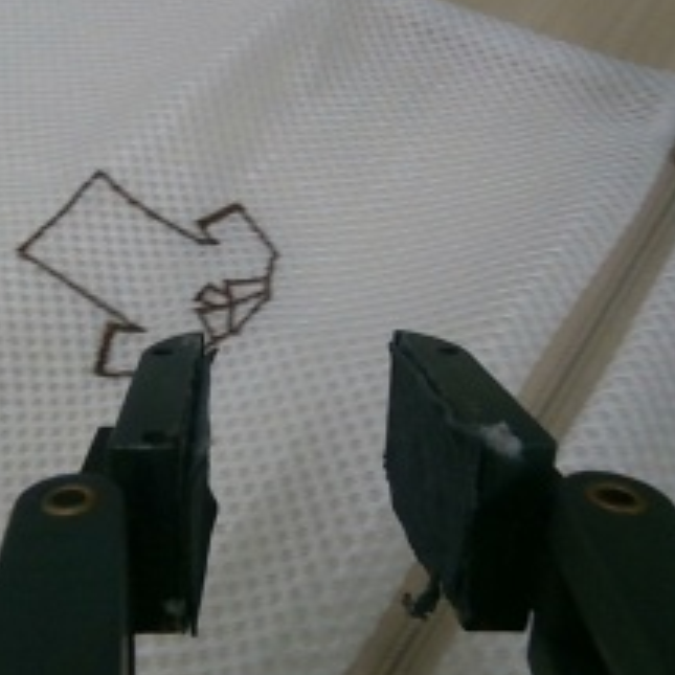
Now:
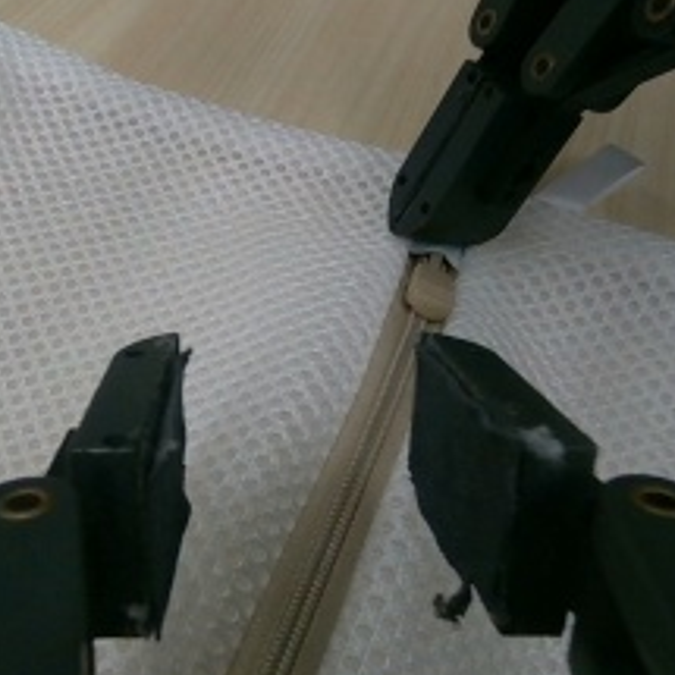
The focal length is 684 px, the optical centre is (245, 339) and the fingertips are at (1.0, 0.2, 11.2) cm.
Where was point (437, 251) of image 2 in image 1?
out of view
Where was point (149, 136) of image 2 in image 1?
[447, 43]
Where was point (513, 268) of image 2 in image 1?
out of view
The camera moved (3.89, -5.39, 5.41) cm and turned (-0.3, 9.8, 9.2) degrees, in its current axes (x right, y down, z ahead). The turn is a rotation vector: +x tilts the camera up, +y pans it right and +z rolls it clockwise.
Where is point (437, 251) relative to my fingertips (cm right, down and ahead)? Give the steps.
Same point in image 1: out of view, so can't triangulate
Estimated depth ≈ 16.3 cm
Right of the camera = (x - centre x) * depth / focal length = (437 - 245) * 16.3 / 684 = 4.6 cm
Down from the camera = (y - centre y) * depth / focal length = (251 - 339) * 16.3 / 684 = -2.1 cm
From the fingertips = (right, down, depth) - fingertips = (4.6, -2.1, 16.3) - (1.0, 0.2, 11.2) = (3.6, -2.3, 5.1) cm
Would the fingertips close on that exact spot? no
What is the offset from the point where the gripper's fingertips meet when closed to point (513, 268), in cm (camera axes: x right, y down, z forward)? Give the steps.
Same point in image 1: out of view, so can't triangulate
Estimated depth ≈ 15.9 cm
Right of the camera = (x - centre x) * depth / focal length = (513 - 245) * 15.9 / 684 = 6.2 cm
Down from the camera = (y - centre y) * depth / focal length = (268 - 339) * 15.9 / 684 = -1.7 cm
From the fingertips = (right, down, depth) - fingertips = (6.2, -1.7, 15.9) - (1.0, 0.2, 11.2) = (5.2, -1.9, 4.7) cm
Would the fingertips close on that exact spot? no
